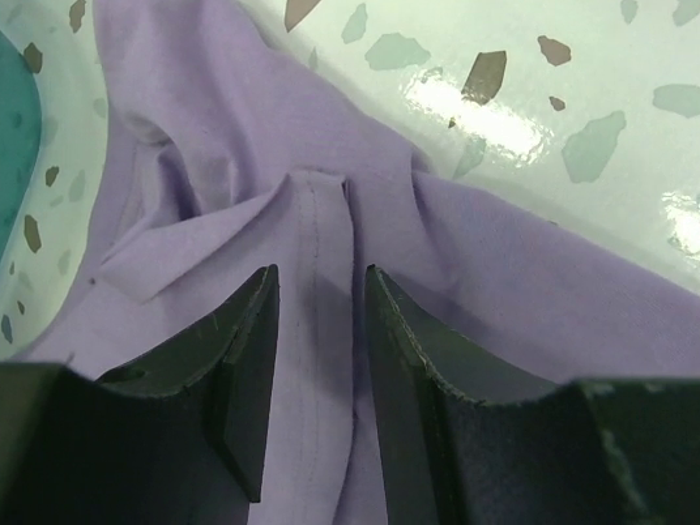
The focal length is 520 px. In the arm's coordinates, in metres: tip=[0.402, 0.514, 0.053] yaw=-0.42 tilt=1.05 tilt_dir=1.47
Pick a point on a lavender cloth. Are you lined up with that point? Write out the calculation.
Lavender cloth: at (212, 120)
Spot straight below the gripper: (336, 280)
Gap right in the image ≈ -0.042 m
Gap up in the image ≈ 0.053 m
Image right, in the arm's axes = (cos(yaw), sin(yaw)) = (cos(-0.42), sin(-0.42)) = (0.913, -0.408)
Image up, in the arm's axes = (-sin(yaw), cos(yaw)) = (0.408, 0.913)
Move = gap right * image right + gap up * image up = -0.042 * (0.913, -0.408) + 0.053 * (0.408, 0.913) = (-0.017, 0.066) m
New position = tip + move = (0.402, 0.514) + (-0.017, 0.066) = (0.385, 0.580) m
Distance to move = sqrt((-0.017)^2 + 0.066^2) = 0.068 m
Lined up (within 0.02 m)? 0.068 >= 0.02, so no
